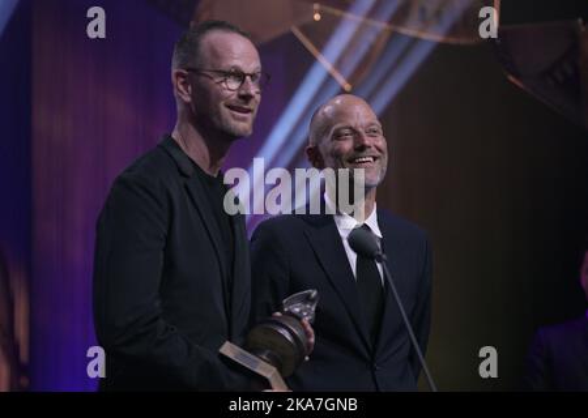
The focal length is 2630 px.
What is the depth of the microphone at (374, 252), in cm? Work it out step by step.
Edge pixels: (349, 233), (437, 390)
Physical size across the view ~ 34.4 cm
Size in the image = sqrt((437 - 349)**2 + (390 - 233)**2) = 180 px
Depth = focal length * physical size / size in the image = 2630 * 34.4 / 180 = 502.6 cm
